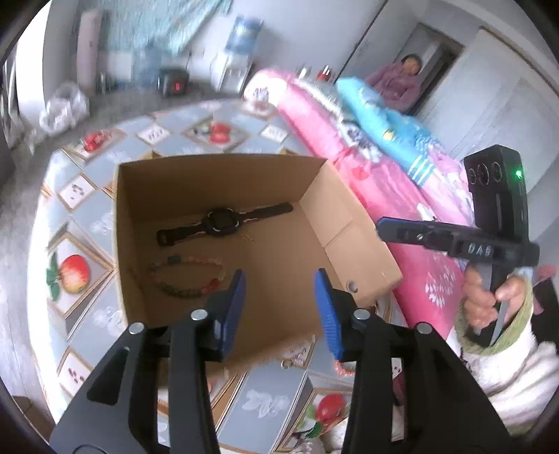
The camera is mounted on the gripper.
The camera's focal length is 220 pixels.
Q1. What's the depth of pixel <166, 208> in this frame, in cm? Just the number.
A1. 26.7

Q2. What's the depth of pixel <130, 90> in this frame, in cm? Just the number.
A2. 120.7

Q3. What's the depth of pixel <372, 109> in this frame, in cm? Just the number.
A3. 69.7

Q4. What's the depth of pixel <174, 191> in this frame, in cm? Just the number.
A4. 25.2

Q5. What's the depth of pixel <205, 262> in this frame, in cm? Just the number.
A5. 27.4

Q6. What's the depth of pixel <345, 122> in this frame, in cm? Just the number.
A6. 71.5

